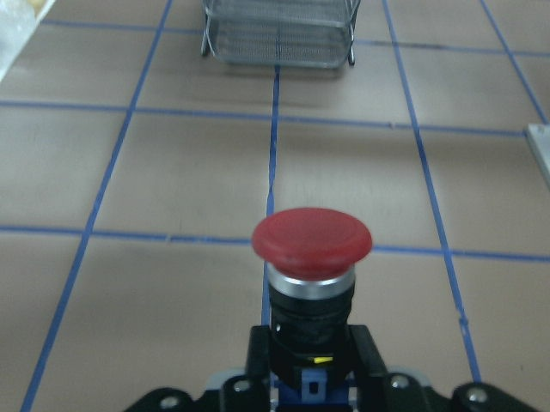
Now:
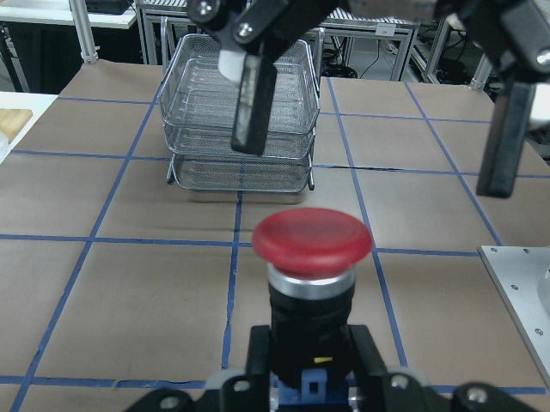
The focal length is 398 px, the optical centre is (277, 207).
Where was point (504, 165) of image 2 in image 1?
moved
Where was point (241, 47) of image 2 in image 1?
moved
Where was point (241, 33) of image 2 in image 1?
moved
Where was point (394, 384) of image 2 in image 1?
on the gripper
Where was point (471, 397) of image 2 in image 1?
on the gripper
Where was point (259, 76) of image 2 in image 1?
moved
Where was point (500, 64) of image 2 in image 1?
moved
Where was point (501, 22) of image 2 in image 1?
moved
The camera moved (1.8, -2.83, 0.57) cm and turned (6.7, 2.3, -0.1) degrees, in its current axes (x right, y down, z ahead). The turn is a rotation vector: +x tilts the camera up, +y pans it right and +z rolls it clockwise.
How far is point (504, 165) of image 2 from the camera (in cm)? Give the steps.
Match in image 1: it moved, so can't triangulate
Estimated depth ≈ 15.0 cm
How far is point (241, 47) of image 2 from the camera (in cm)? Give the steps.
Match in image 1: it moved, so can't triangulate
Estimated depth ≈ 15.4 cm
